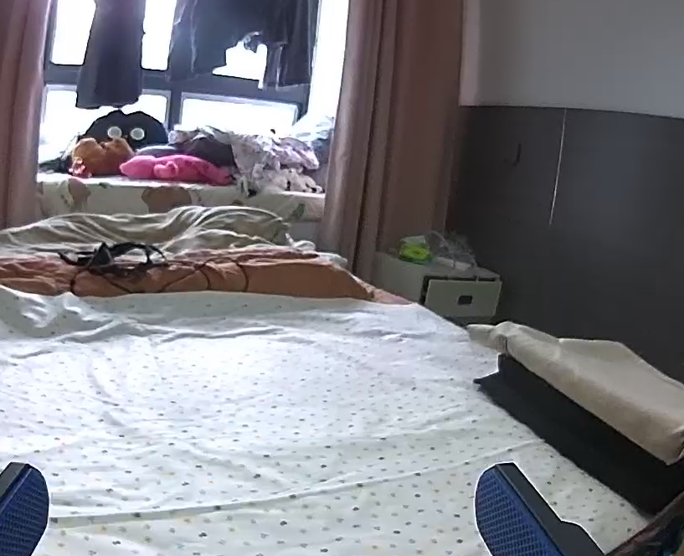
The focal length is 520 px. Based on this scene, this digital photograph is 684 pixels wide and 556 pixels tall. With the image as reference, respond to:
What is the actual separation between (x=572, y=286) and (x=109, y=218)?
1.687m

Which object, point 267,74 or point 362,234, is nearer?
point 362,234

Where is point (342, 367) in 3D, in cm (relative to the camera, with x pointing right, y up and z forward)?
(0.1, -16.3, 94.0)

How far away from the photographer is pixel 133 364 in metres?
0.814

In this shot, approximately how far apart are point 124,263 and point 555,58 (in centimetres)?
187.6

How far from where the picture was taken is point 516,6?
2.090 meters

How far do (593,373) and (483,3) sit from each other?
2.219m

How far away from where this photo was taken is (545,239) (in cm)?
199.8

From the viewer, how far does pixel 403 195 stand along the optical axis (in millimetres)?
2281

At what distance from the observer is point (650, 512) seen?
22.97 inches

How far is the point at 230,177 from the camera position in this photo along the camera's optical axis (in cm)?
213.4

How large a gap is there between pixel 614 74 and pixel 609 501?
167.1 cm

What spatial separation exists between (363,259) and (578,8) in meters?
1.466

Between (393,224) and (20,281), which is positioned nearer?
(20,281)

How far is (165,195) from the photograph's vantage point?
6.347ft

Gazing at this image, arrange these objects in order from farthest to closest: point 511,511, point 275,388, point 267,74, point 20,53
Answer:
1. point 267,74
2. point 20,53
3. point 275,388
4. point 511,511

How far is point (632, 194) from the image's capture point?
163.6 cm

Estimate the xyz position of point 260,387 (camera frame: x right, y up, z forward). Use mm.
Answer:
(-129, -176, 812)

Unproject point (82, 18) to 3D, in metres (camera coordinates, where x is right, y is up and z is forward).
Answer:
(-1.349, 1.470, 2.319)

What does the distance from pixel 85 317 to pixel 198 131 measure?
4.645 feet

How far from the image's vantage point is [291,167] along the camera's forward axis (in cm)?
236.4

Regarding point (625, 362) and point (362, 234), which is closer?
point (625, 362)

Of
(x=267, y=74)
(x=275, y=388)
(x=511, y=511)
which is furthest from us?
(x=267, y=74)
